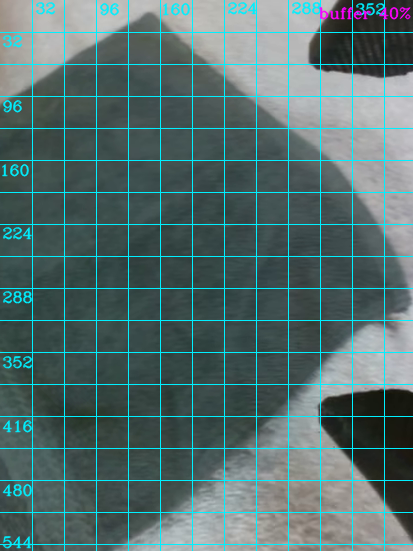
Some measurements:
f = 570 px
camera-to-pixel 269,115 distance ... 36.8 cm
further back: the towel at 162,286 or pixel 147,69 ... Pixel 147,69
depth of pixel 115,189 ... 35.4 cm
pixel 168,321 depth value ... 31.4 cm
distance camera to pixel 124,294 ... 32.4 cm
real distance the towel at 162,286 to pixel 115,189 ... 7.5 cm
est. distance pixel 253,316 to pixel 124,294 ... 7.4 cm
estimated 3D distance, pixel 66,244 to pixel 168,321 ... 8.1 cm
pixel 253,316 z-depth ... 31.2 cm
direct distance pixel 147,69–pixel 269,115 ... 9.5 cm
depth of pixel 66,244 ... 34.1 cm
